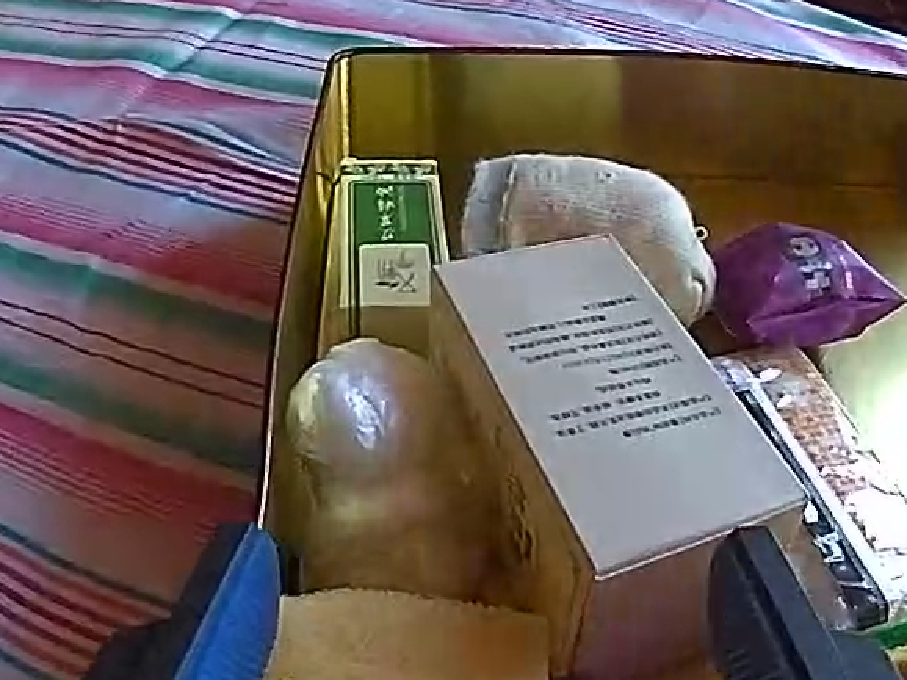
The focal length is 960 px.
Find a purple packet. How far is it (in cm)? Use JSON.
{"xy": [787, 285], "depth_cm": 26.6}
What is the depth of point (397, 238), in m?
0.271
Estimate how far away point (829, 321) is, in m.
0.271
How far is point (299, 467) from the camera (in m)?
0.203
